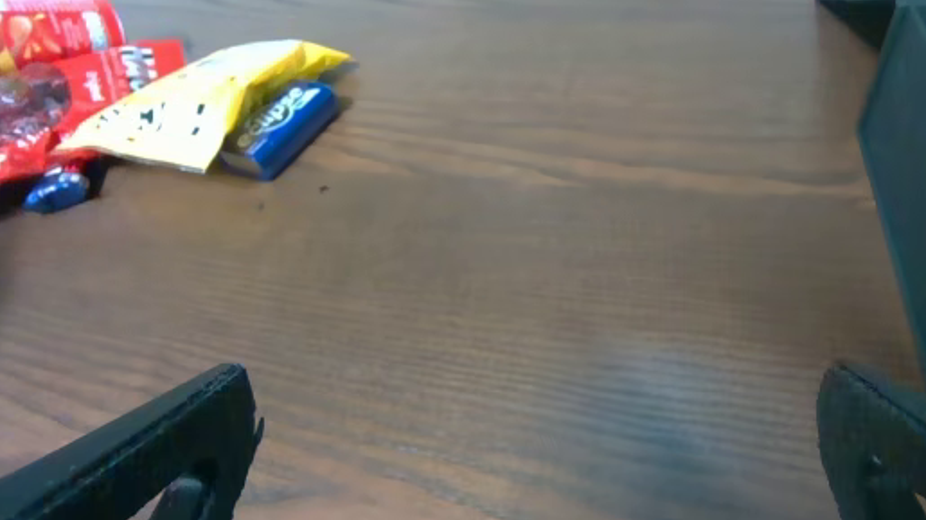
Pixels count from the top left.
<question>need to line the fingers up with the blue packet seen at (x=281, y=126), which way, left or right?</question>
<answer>Left</answer>
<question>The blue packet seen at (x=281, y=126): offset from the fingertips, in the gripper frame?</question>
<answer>Left 157 mm; down 42 mm; forward 279 mm</answer>
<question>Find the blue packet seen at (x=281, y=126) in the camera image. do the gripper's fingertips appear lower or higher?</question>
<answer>Lower</answer>
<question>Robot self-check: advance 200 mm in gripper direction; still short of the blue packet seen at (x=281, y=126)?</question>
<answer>Yes</answer>
